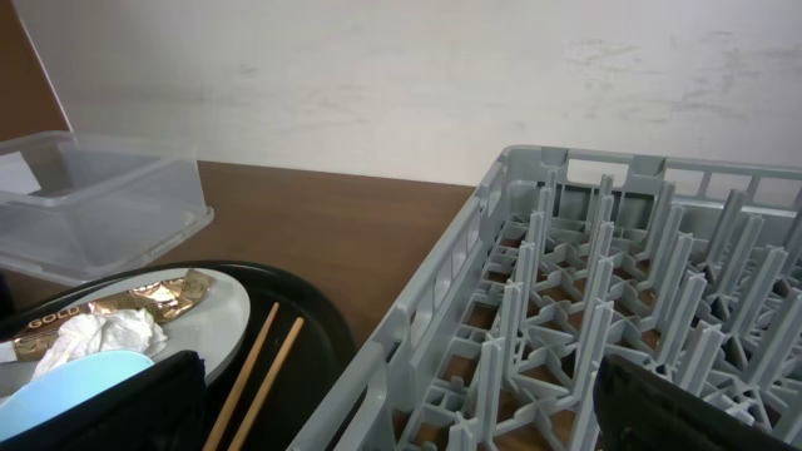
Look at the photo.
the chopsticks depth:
30.4 centimetres
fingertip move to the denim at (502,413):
not visible
